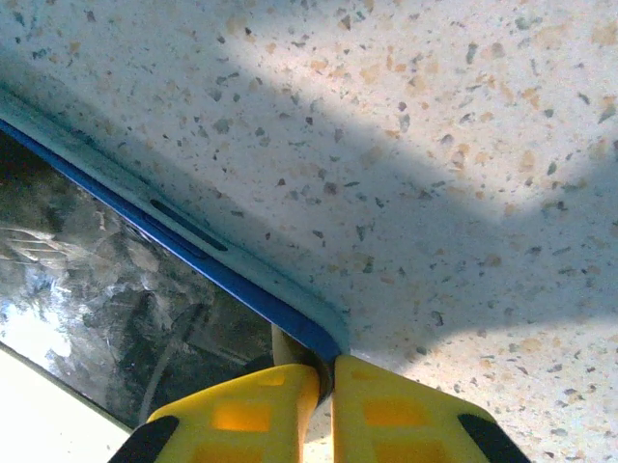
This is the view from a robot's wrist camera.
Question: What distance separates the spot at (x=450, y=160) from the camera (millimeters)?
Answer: 80

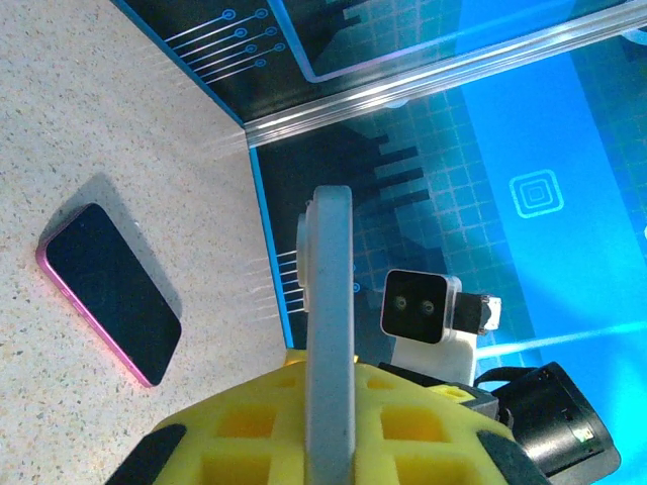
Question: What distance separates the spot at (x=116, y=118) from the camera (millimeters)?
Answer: 367

